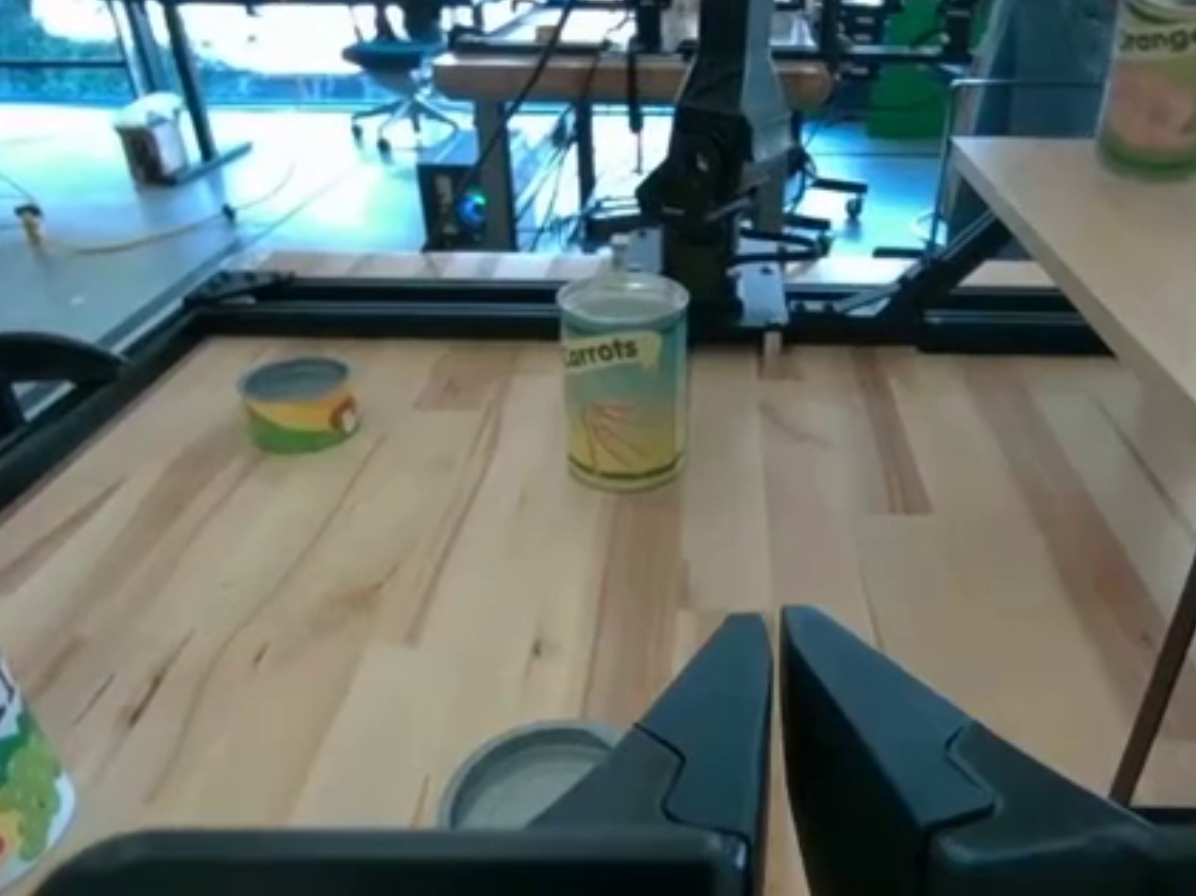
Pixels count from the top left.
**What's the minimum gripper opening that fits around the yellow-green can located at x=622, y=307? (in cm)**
About 6 cm.

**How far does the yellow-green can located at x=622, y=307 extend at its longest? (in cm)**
About 11 cm.

